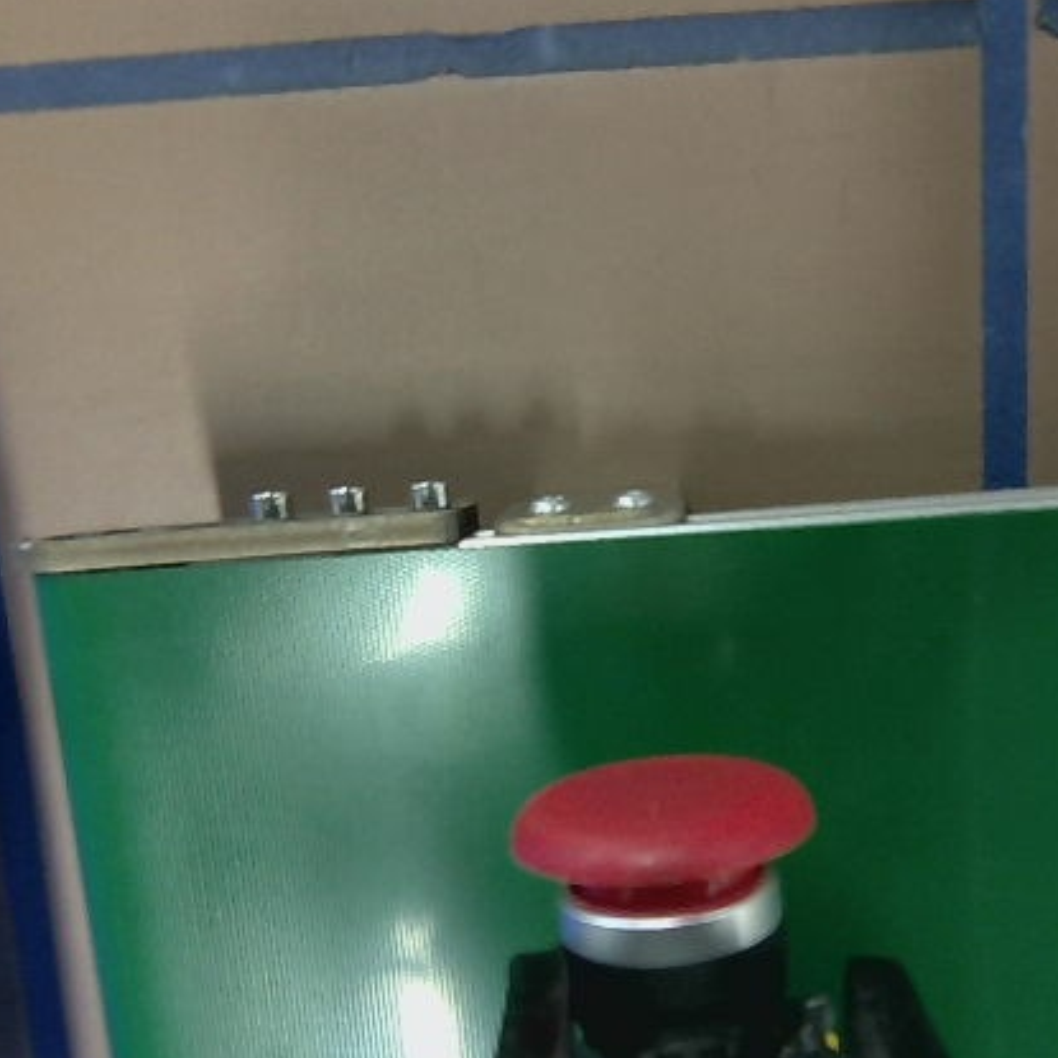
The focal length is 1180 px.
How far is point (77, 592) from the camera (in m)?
0.207
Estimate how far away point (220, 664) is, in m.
0.209
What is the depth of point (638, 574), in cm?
20.5
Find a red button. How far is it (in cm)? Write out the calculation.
Pixel: (646, 832)
Edges: (513, 832), (809, 832)
Span in pixels = 809 - 513 = 296 px
Physical span ≈ 4.1 cm
Depth = focal length · physical span / span in pixels = 1180 · 4.1 / 296 = 16.3 cm
